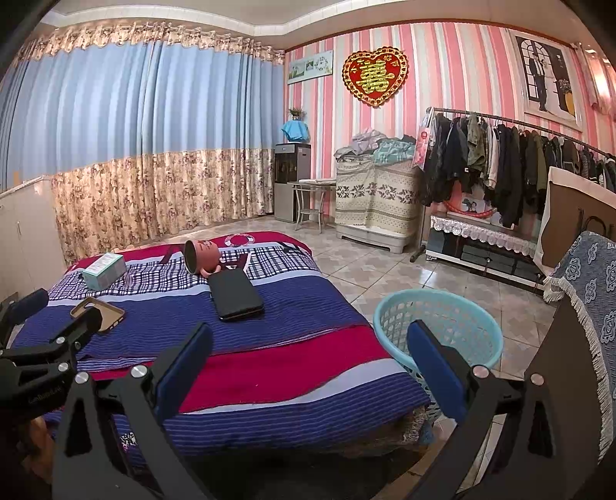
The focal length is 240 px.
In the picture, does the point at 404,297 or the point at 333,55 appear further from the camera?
the point at 333,55

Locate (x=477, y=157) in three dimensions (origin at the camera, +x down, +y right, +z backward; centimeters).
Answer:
(-70.2, 125.3, -133.0)

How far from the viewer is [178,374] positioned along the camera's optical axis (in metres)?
0.070

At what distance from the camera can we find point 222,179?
265.3 centimetres

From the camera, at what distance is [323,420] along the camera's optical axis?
20.6 centimetres

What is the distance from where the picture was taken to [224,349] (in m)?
0.297

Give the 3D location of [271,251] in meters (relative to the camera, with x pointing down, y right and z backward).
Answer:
(-0.003, -0.097, -0.607)

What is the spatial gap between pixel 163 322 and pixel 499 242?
209.8 centimetres

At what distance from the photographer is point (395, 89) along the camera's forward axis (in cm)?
197.0

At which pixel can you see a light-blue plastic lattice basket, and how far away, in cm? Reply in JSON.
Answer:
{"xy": [439, 327], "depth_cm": 45.3}

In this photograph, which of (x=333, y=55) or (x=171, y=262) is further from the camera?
(x=333, y=55)

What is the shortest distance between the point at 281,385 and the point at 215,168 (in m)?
2.783

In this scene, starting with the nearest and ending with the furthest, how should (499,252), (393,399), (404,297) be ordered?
(393,399) → (404,297) → (499,252)

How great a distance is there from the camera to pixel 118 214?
1789 mm

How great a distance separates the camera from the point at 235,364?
27.0 centimetres

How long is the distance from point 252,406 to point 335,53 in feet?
11.063

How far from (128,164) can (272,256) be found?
7.354 feet

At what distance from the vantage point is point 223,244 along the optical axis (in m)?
0.620
